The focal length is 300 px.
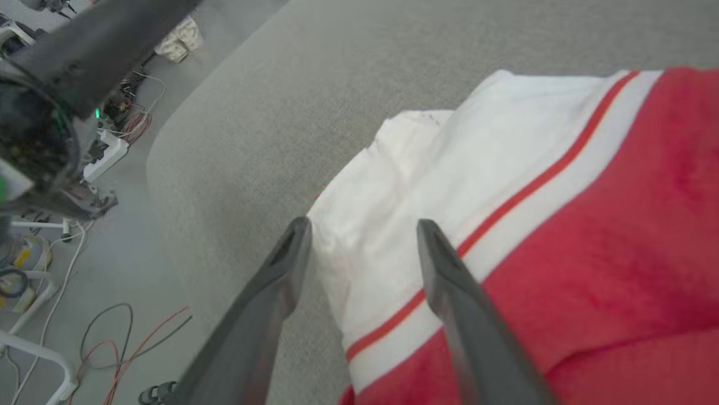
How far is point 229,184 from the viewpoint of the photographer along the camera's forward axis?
0.244m

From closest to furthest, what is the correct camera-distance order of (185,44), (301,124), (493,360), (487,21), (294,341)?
(493,360), (294,341), (487,21), (301,124), (185,44)

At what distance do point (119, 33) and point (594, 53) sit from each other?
204 millimetres

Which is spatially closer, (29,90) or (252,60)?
(29,90)

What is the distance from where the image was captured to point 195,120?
0.330 m

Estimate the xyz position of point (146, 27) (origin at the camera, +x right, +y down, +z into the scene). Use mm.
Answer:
(-80, -66, 107)

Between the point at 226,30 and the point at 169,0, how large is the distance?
6.013ft

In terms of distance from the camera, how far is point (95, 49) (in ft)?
0.314

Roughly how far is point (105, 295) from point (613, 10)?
4.570ft

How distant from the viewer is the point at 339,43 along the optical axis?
0.254 m

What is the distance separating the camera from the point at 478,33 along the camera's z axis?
0.601ft

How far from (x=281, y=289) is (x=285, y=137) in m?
0.168

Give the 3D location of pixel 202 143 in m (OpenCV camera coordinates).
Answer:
(-0.159, -0.060, 0.297)

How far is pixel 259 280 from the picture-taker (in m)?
0.081

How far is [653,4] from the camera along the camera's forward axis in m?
0.141

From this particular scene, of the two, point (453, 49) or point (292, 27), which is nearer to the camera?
point (453, 49)

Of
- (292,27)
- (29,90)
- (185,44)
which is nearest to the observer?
(29,90)

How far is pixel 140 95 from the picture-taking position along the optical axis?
1.670 metres

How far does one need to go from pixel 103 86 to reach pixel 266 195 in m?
0.119

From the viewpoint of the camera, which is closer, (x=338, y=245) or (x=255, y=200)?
(x=338, y=245)

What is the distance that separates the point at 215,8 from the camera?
1.909 m

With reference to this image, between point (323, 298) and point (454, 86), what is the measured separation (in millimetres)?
138

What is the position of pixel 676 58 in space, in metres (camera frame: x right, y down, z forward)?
(0.137, -0.062, 0.123)
